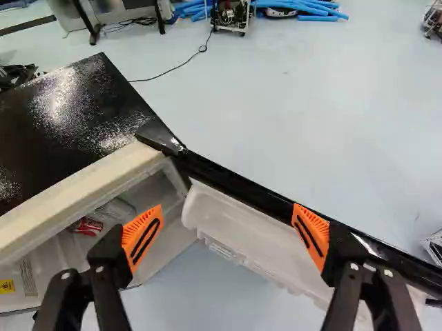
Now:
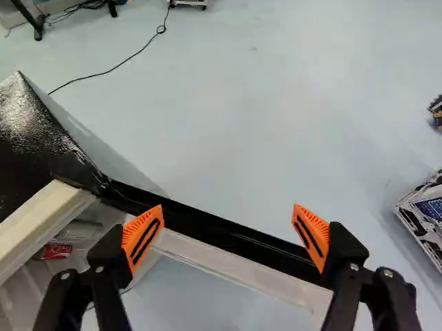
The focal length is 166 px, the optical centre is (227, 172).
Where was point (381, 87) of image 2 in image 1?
[411, 120]
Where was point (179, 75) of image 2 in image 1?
[215, 89]
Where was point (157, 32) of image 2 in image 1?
[199, 50]
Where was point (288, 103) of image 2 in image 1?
[316, 125]
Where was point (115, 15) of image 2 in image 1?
[163, 32]
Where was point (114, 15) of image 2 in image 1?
[162, 32]
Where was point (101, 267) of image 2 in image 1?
on the gripper
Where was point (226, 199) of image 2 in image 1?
hidden
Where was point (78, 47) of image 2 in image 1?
[127, 55]
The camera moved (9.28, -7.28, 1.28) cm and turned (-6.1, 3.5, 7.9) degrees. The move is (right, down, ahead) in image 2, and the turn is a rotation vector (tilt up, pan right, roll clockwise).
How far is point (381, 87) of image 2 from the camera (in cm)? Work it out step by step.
Same point in image 1: (411, 120)
Lens distortion: too large to triangulate
Estimated depth ≈ 148.6 cm
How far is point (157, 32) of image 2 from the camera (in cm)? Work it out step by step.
Same point in image 1: (199, 50)
Lens distortion: small
Without the rotation = (199, 50) rotated by (6.1, -3.5, -7.9) degrees = (166, 25)
Disparity in x = 166 − 157 = 9 px, too small to triangulate
Estimated depth ≈ 180.7 cm
